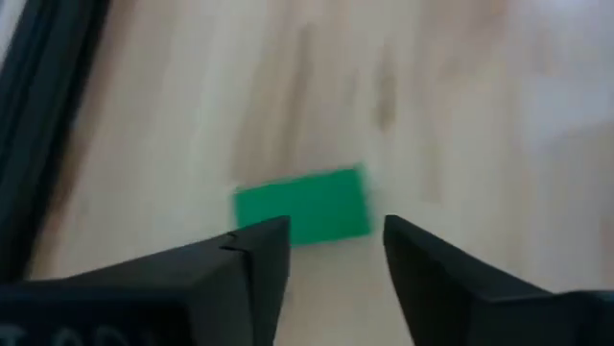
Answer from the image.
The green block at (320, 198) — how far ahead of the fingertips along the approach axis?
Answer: About 2.9 cm.
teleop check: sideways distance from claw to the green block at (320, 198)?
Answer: Left by 0.6 cm.
